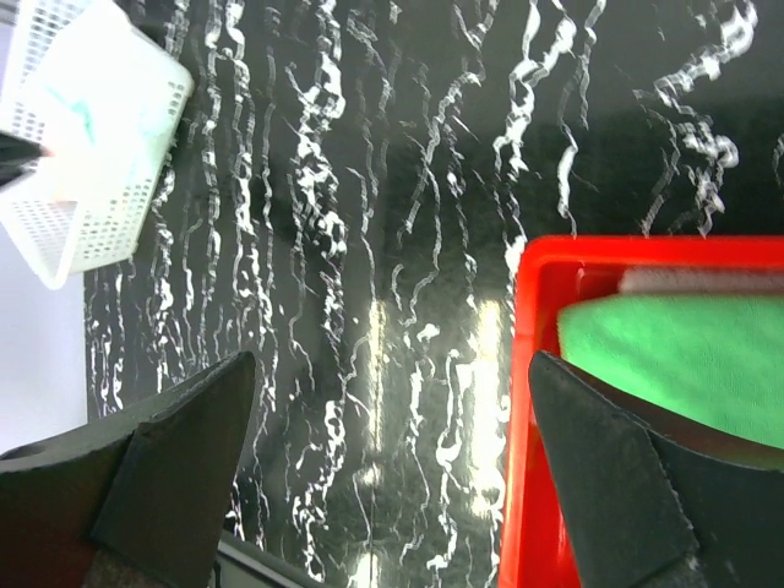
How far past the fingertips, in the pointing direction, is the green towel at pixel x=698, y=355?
about 7.0 centimeters
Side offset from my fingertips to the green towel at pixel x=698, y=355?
right 17.6 centimeters
